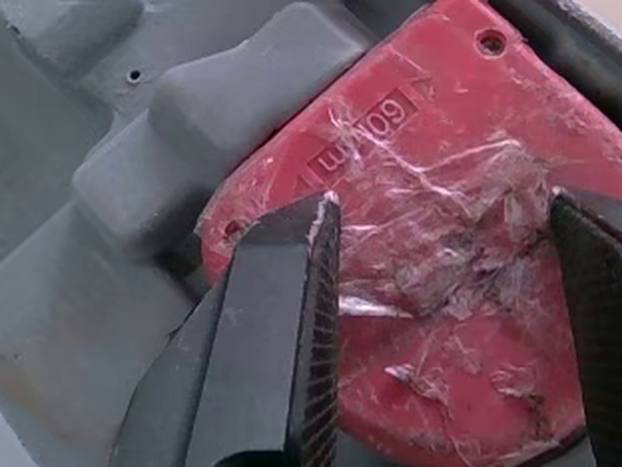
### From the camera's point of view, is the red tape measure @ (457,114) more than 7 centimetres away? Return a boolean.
true

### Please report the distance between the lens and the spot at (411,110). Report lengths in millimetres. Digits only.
108

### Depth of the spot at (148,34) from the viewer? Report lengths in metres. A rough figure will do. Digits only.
0.13

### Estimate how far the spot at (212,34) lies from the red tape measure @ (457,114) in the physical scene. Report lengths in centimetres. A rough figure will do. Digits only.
5

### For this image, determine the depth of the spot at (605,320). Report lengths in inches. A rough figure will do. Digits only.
3

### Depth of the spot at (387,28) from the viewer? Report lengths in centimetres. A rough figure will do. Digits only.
12

